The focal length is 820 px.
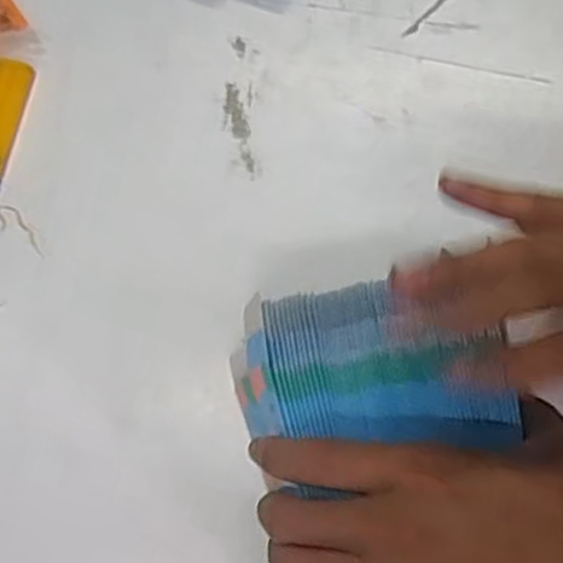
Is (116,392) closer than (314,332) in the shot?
No

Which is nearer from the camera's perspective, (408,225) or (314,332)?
(314,332)

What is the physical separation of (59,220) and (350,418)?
193 millimetres

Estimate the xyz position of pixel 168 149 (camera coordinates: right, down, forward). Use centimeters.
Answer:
(-6.0, -7.0, 43.4)

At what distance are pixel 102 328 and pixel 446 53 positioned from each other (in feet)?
0.76

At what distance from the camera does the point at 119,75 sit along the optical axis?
449 mm

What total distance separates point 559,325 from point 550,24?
0.724ft

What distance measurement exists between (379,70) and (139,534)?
268 mm

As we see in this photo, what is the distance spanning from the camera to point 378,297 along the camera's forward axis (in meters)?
0.35

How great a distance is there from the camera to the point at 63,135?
0.43m

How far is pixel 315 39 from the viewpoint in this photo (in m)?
0.44

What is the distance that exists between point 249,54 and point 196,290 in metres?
0.13

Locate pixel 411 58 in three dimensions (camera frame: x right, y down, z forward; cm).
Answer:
(6.9, -11.8, 43.5)

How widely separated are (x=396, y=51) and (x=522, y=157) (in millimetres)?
88

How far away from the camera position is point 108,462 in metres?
0.41

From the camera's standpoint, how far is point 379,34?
439mm

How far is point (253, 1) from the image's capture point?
1.473 feet

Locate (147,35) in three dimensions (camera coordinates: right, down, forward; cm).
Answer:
(-7.3, -13.5, 45.3)

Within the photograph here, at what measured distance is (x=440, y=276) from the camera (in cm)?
28.6

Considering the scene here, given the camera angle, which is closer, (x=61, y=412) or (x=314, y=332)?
(x=314, y=332)

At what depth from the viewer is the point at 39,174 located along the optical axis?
43.1 centimetres
